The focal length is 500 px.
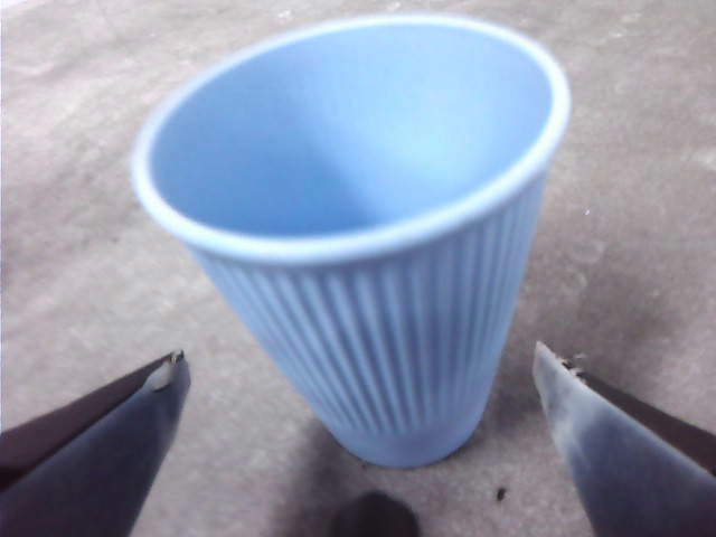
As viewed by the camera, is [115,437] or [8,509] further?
[115,437]

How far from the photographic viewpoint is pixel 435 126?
0.129 metres

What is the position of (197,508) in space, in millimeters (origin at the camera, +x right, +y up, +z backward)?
(-51, -73, -154)

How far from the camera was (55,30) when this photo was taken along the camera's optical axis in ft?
1.719

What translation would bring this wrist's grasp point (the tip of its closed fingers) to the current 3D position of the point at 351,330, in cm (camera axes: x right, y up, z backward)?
(-0.2, 1.5, 4.8)

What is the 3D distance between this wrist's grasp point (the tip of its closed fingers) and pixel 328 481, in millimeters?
45

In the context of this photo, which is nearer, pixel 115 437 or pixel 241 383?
pixel 115 437

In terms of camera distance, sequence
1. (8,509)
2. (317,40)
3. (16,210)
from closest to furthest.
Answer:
(8,509) → (317,40) → (16,210)

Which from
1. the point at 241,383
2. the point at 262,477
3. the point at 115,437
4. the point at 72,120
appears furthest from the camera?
the point at 72,120

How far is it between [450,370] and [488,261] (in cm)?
3.1

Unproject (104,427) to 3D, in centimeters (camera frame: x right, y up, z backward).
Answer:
(-4.8, -3.0, -9.3)

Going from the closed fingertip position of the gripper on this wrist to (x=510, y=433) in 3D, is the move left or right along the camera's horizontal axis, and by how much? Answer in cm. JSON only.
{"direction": "right", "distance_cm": 4.4}

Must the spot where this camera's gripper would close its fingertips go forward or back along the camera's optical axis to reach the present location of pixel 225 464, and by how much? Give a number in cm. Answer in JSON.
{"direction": "forward", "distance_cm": 2.8}

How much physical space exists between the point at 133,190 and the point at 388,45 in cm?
21.0

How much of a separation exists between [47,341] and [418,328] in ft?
0.626

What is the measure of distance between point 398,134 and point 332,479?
103 mm

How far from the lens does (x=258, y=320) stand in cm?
9.4

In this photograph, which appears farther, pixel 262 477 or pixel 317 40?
pixel 262 477

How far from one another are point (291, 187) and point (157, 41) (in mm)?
398

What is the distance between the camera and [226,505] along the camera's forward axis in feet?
0.501

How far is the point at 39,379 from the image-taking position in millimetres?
199

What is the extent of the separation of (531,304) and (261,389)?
10.3cm

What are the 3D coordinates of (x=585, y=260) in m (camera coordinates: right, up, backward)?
(0.086, 0.003, -0.198)

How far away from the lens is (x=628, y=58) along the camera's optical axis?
0.299 metres

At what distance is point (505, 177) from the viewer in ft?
0.250

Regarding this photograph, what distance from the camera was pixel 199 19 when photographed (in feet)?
1.553

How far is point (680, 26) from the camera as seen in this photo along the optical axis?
31.6cm
